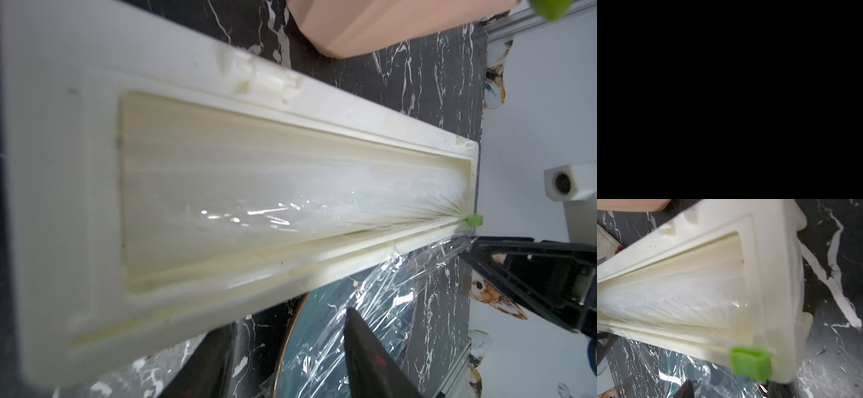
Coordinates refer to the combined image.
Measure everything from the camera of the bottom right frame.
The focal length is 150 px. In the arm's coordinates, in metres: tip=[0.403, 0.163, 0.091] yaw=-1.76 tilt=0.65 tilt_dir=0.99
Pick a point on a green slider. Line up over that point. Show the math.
Green slider: at (751, 363)
Where the gripper would land: (777, 338)
Offset right in the picture ~ 0.015 m, ignoring height (the point only appears left of the landing spot because of the viewpoint)
Offset up in the picture ~ 0.025 m, ignoring height (the point only appears below the landing spot because of the viewpoint)
Picture right, in the arm's axes = (cos(yaw), sin(yaw)) = (cos(-1.76), sin(-1.76)) = (-0.188, -0.982)
Picture up, in the arm's axes = (-sin(yaw), cos(yaw)) = (0.982, -0.188)
Move = offset right * picture right + offset up * picture up = 0.015 * (-0.188, -0.982) + 0.025 * (0.982, -0.188) = (0.022, -0.019) m
New position = tip + move = (0.403, 0.163) + (0.022, -0.019) = (0.425, 0.144) m
Length of the move = sqrt(0.022**2 + (-0.019)**2) = 0.029 m
Already lined up (within 0.02 m)? 0.029 >= 0.02, so no
